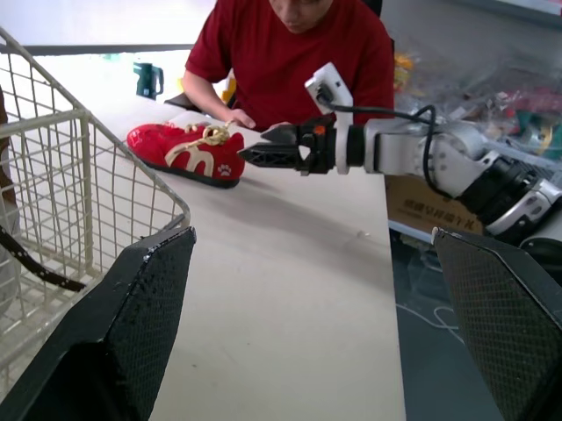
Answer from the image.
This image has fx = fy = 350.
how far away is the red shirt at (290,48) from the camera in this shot about 87.9 centimetres
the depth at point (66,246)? about 23.9 centimetres
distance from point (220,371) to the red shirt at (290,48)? about 83.5 centimetres
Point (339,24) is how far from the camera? about 83.9 centimetres
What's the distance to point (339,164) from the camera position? about 39.6 centimetres
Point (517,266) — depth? about 7.0 centimetres
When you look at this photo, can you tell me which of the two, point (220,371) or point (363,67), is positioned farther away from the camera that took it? point (363,67)
